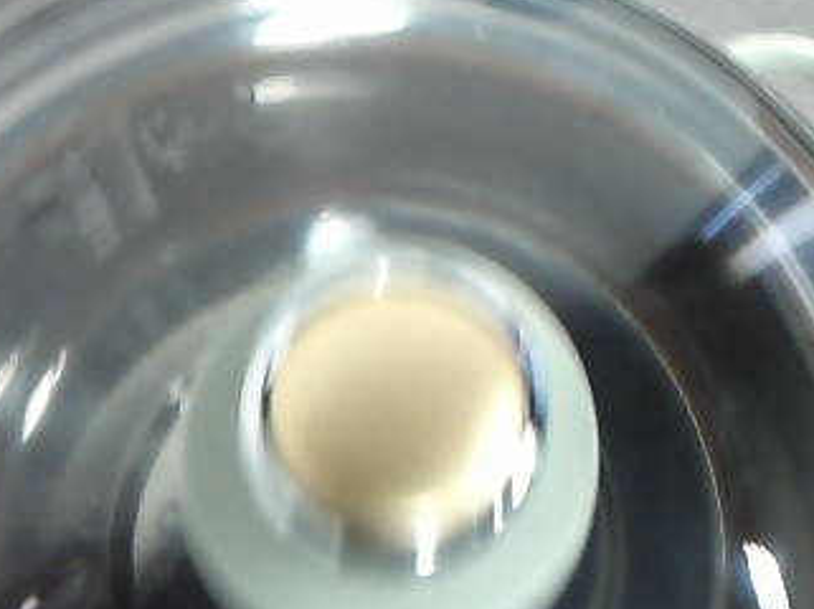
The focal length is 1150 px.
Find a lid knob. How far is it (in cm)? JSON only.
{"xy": [394, 425], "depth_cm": 17.1}
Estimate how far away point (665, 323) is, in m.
0.328
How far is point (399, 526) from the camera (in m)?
0.167
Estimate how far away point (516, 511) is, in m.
0.188
